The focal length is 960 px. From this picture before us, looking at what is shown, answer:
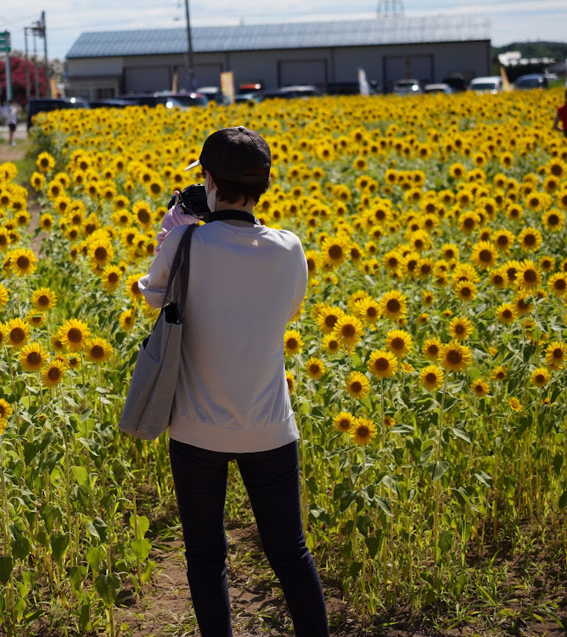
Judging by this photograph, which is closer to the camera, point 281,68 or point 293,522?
point 293,522

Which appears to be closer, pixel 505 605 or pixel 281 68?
pixel 505 605

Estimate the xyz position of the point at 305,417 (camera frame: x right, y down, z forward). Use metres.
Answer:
(0.10, 0.44, 4.27)

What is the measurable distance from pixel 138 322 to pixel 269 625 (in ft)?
6.45

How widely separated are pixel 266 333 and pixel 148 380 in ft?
1.21

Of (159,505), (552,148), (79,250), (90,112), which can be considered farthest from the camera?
(90,112)

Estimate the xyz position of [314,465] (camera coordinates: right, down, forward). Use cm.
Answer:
(14, 65, 423)

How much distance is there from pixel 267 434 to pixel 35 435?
1732 mm

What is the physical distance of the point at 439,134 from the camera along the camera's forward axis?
491 inches

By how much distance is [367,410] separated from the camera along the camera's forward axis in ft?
13.8

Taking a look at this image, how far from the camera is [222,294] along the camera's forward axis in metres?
2.73

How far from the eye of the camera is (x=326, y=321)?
427 cm

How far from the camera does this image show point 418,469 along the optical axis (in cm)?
404

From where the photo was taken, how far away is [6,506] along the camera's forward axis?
3.38 meters

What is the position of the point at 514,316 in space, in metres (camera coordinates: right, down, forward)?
(1.12, -0.01, 4.63)

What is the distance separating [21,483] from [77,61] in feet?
223

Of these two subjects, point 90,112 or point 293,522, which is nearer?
point 293,522

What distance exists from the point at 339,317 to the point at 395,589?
115 cm

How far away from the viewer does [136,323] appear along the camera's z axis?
5.09 metres

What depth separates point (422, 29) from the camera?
63.8 meters

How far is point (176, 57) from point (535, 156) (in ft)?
190

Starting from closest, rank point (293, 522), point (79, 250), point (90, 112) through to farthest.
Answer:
point (293, 522)
point (79, 250)
point (90, 112)

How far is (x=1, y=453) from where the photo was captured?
3436 millimetres
